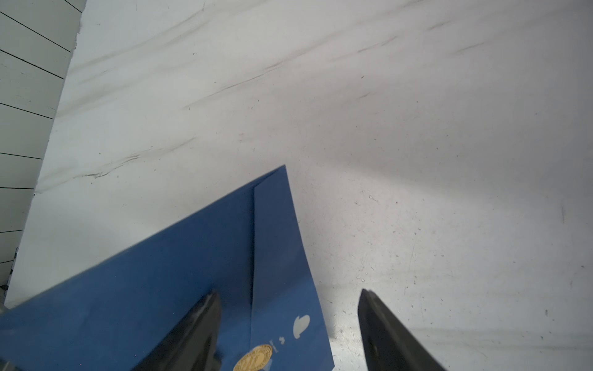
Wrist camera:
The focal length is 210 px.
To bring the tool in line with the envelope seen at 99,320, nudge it left.
